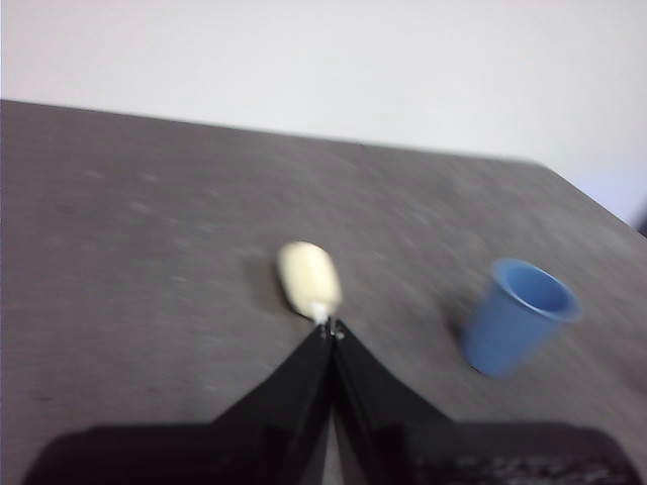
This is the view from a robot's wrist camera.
Query: Looking at this frame, how far are the fingertips from the cup?
Result: 34.2 cm
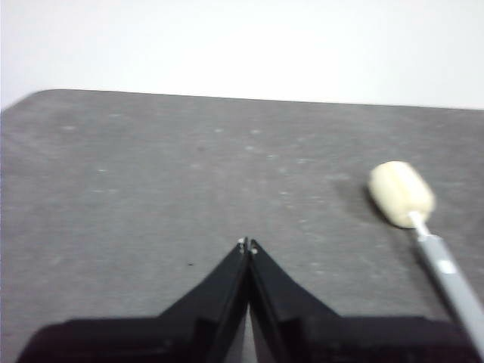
Query: Looking at this frame, how far are the fingertips from the brush located at (x=423, y=219)?
Result: 30.8 cm
